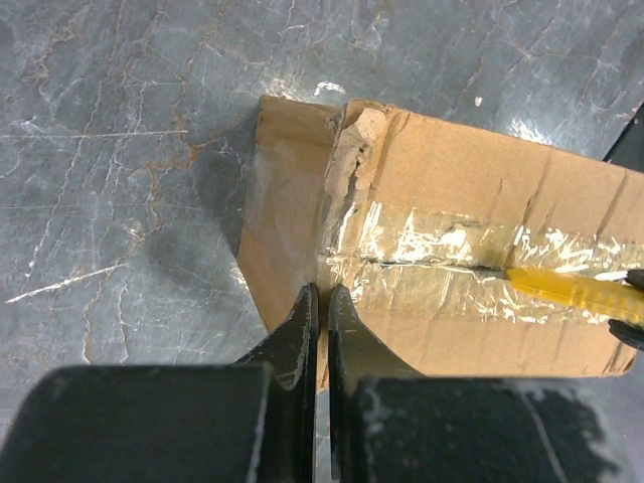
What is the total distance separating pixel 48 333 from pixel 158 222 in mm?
94

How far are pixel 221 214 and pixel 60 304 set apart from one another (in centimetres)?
11.0

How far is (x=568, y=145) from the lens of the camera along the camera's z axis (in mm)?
349

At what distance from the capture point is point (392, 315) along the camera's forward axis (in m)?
0.157

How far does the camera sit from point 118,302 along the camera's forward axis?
24.7 cm

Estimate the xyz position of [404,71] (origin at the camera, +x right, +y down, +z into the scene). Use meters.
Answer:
(0.053, -0.120, 0.275)

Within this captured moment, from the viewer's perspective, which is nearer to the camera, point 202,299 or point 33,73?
point 33,73

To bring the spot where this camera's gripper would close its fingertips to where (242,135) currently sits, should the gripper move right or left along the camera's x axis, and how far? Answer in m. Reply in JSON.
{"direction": "left", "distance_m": 0.052}

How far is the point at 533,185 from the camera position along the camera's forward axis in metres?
0.157

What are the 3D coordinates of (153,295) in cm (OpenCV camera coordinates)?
(-11.3, 3.4, 25.4)

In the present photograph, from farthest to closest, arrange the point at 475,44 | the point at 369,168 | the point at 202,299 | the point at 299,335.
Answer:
the point at 475,44, the point at 202,299, the point at 369,168, the point at 299,335

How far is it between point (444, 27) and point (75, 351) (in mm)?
328

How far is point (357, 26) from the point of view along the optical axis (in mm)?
255

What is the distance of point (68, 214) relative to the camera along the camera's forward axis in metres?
0.225

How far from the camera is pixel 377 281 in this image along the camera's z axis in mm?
150

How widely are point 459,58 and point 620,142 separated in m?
0.204

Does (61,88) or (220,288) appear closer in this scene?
(61,88)

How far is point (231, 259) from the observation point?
0.266 metres

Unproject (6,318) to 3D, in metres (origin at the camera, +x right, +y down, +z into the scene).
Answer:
(-0.187, 0.044, 0.227)

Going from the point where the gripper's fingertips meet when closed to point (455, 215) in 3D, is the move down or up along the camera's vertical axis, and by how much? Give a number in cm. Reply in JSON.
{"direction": "up", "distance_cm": 2.9}

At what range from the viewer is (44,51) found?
201mm

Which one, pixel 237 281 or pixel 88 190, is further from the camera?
pixel 237 281

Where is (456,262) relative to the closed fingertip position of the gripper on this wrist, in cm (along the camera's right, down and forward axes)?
(5.3, -1.1, 1.0)

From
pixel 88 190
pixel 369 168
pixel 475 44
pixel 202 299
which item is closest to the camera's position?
pixel 369 168

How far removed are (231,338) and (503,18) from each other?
310mm

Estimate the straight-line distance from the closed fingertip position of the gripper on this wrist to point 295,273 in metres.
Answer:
0.021

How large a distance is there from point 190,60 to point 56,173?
0.098 metres
